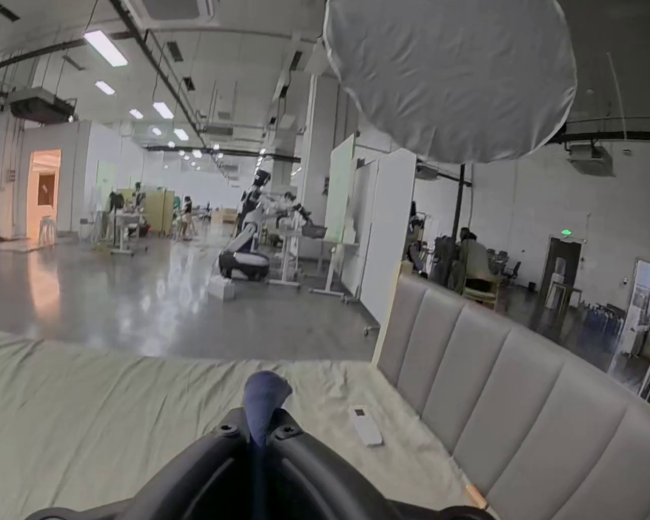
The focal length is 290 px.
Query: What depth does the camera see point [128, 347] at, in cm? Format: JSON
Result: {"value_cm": 162.5}
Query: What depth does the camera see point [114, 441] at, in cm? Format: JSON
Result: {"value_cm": 41.3}
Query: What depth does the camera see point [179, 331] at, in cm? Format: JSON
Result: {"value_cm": 203.7}
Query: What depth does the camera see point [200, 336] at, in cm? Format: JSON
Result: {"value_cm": 204.3}
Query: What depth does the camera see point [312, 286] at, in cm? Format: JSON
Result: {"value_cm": 415.0}
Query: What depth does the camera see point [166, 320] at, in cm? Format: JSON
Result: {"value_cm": 220.6}
